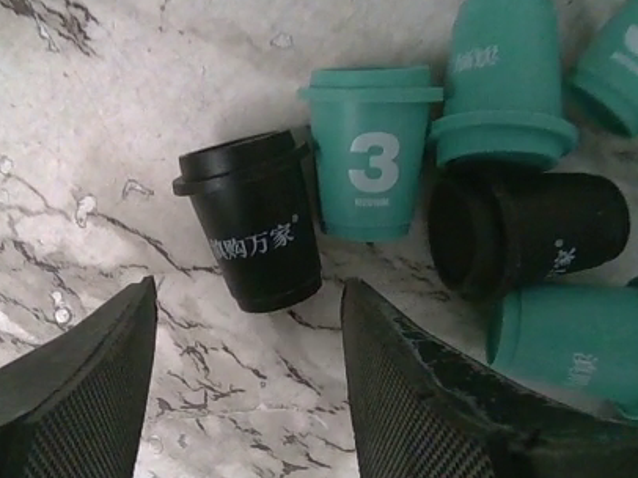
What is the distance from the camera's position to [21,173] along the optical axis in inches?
6.85

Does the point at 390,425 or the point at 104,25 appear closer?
the point at 390,425

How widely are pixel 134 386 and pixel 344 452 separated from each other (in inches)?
3.48

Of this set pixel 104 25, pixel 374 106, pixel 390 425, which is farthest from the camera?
pixel 104 25

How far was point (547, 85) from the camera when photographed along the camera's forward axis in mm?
154

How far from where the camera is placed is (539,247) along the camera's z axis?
0.153 m

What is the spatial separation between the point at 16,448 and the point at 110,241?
0.124 m

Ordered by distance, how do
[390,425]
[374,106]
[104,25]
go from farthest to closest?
[104,25] → [374,106] → [390,425]

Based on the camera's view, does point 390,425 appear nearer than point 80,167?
Yes

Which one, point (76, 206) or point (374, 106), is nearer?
point (374, 106)

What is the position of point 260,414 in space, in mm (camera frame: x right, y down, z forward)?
(-18, 52, 183)

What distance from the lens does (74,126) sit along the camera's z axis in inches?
6.85

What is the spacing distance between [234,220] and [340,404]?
69 mm

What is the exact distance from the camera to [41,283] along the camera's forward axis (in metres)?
0.176

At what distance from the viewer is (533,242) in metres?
0.152

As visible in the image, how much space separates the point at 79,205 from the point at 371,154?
0.285 feet

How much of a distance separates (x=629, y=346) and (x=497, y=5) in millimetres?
90

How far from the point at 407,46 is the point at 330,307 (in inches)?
3.09

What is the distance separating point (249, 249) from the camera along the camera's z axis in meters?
0.152

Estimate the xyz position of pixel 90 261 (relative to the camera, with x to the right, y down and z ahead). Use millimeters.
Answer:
(-68, 7, 177)

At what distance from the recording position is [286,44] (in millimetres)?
177

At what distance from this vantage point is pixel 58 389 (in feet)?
0.263

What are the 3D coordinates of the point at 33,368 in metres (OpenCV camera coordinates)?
(-0.042, 0.019, 0.088)
